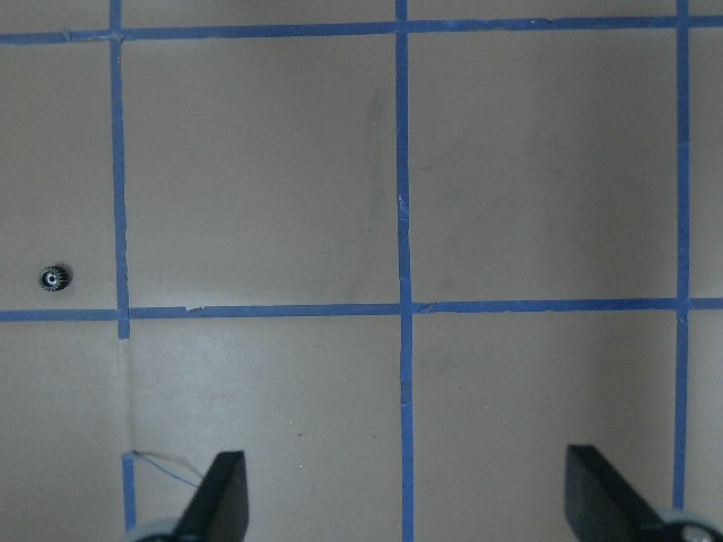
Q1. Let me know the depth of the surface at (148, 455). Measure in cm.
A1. 46.4 cm

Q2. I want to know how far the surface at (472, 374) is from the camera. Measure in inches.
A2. 18.0 in

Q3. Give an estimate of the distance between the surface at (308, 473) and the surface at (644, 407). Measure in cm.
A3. 29.9 cm

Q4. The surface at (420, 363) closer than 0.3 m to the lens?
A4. Nope

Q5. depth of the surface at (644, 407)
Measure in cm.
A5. 45.7 cm

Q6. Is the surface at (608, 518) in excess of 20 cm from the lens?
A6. Nope

